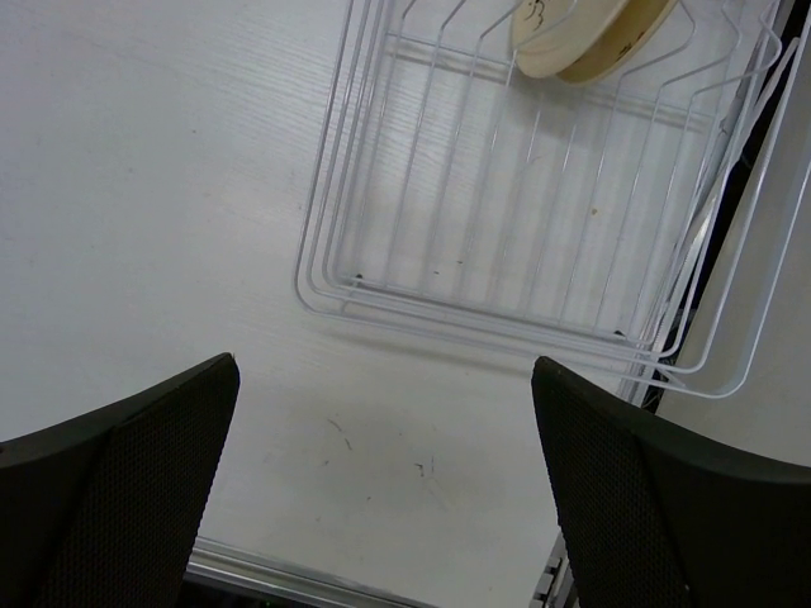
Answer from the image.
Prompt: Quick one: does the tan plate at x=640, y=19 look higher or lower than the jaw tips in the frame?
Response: Higher

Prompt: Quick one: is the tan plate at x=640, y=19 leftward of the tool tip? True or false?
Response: False

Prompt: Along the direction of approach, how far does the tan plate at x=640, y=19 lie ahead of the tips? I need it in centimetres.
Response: 25.2

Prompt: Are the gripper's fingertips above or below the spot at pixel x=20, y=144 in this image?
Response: Below

